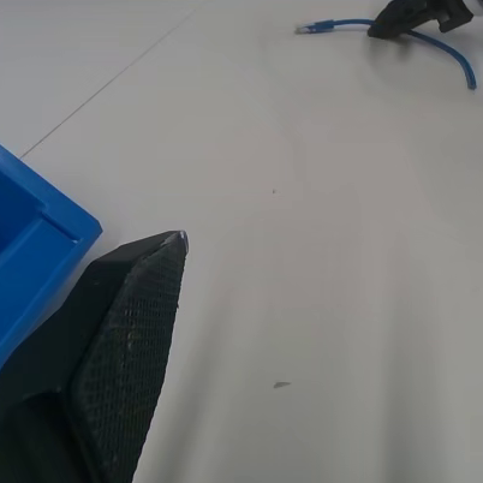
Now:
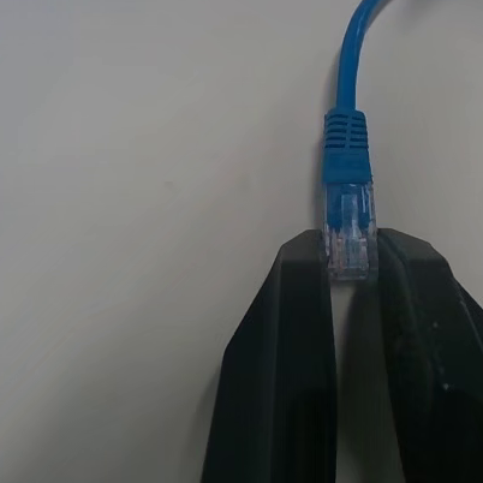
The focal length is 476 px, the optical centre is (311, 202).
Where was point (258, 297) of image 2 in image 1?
on the gripper
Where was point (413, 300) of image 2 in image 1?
on the gripper
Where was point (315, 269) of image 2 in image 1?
on the gripper
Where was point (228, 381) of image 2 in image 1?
on the gripper
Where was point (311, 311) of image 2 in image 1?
on the gripper
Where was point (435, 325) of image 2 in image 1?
on the gripper
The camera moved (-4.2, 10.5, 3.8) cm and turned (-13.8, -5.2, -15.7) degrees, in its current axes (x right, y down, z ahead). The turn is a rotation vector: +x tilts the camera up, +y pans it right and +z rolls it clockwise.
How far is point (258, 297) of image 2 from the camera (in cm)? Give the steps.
Same point in image 1: it moves with the camera, so can't triangulate
Estimated depth ≈ 7.5 cm
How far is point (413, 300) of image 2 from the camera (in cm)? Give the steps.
Same point in image 1: it moves with the camera, so can't triangulate
Estimated depth ≈ 7.0 cm
